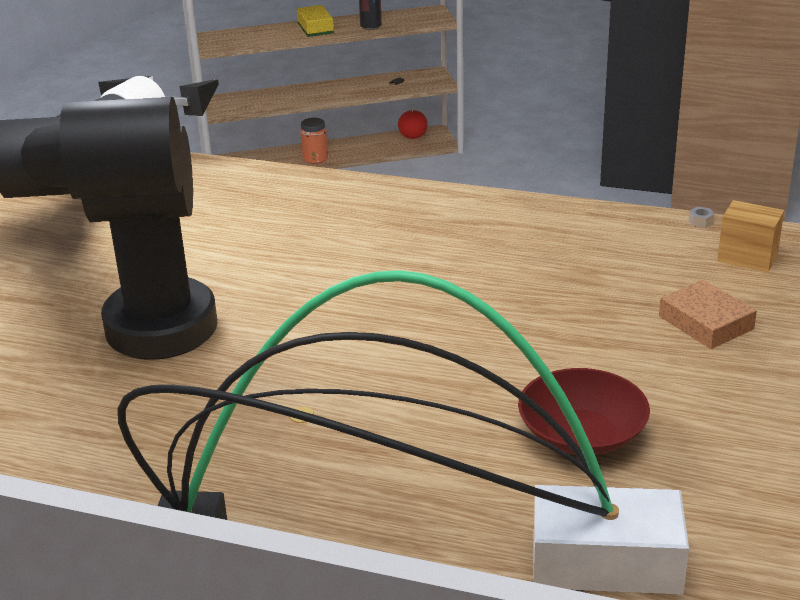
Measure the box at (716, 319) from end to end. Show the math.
True span ≈ 8.4 cm
Edges: (671, 293), (742, 334)
Apparent span = √((742 − 671)² + (334 − 293)²) = 82 px
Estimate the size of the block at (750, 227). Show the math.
True span ≈ 6.9 cm
Edges: (744, 266), (755, 205)
Apparent span = √((755 − 744)² + (266 − 205)²) = 62 px
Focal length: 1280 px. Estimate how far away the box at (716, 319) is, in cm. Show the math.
Distance = focal length × true span ÷ apparent span = 1280 × 8.4 ÷ 82 = 131.1 cm
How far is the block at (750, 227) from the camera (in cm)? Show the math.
Distance = focal length × true span ÷ apparent span = 1280 × 6.9 ÷ 62 = 142.5 cm
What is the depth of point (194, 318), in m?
1.31
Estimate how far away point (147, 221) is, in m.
1.25
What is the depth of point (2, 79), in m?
3.78
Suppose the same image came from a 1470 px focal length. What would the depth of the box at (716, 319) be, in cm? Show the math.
Distance = focal length × true span ÷ apparent span = 1470 × 8.4 ÷ 82 = 150.6 cm
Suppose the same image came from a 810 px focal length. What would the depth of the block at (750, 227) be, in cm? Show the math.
Distance = focal length × true span ÷ apparent span = 810 × 6.9 ÷ 62 = 90.1 cm
